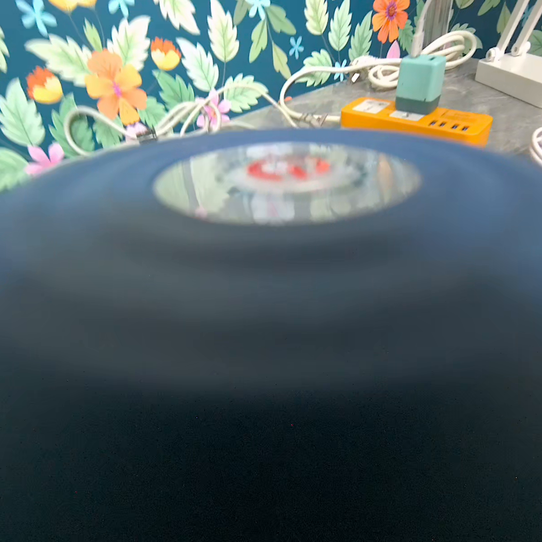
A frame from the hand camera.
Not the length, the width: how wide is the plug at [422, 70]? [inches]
approx. 1.8 in

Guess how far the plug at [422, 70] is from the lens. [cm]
approx. 30.7 cm

